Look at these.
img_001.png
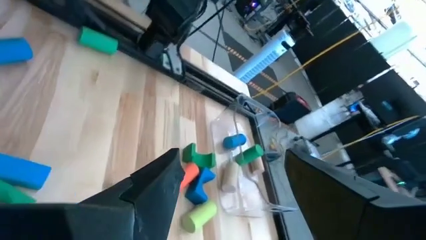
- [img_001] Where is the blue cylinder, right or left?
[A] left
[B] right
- A
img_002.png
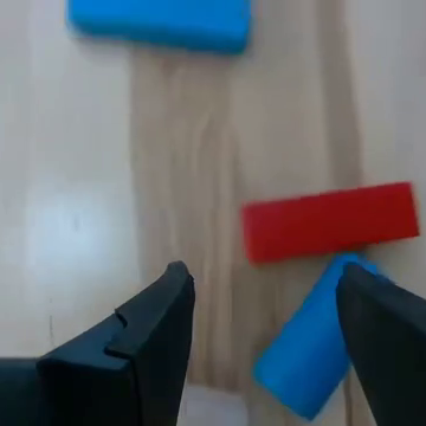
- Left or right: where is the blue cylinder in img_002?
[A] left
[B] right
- B
